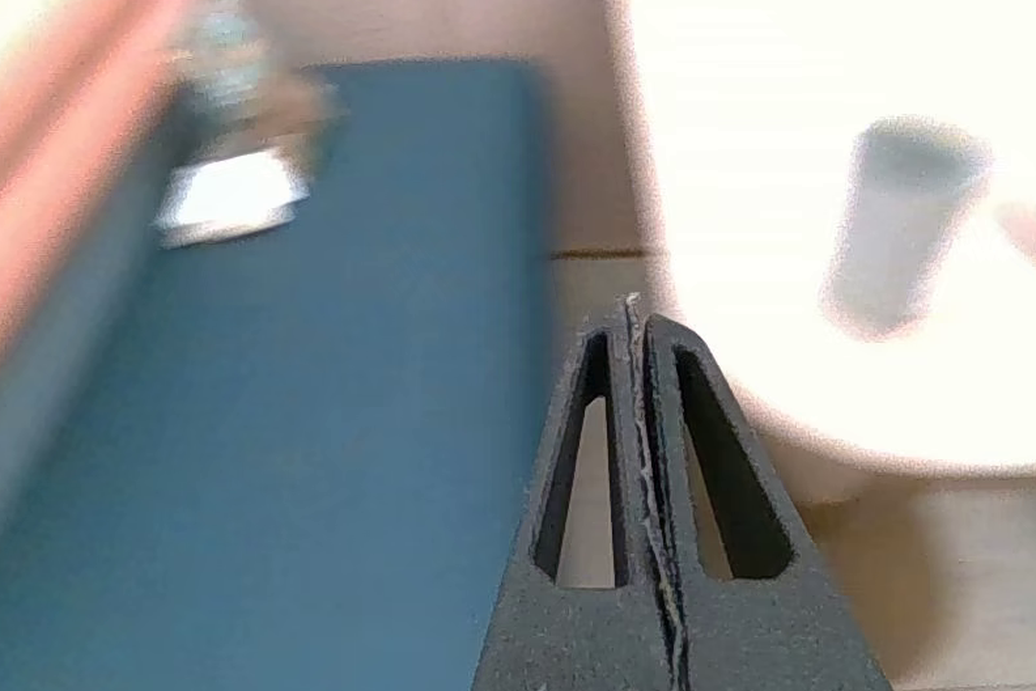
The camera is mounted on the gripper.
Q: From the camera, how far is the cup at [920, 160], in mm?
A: 508 mm
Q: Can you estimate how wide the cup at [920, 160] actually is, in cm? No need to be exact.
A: 6 cm
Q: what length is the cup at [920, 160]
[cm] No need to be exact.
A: 13 cm
